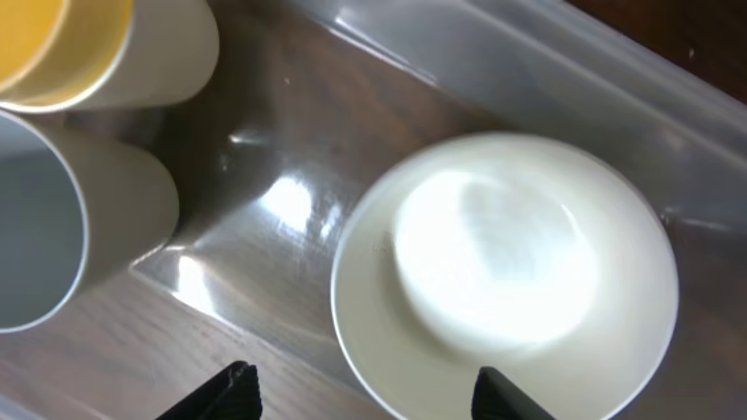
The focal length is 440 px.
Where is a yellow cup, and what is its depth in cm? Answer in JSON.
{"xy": [28, 65], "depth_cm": 10.9}
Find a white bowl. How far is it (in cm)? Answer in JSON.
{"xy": [504, 271], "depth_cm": 20.0}
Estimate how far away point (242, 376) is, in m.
0.087
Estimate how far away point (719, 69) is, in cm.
19.2
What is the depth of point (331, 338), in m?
0.232
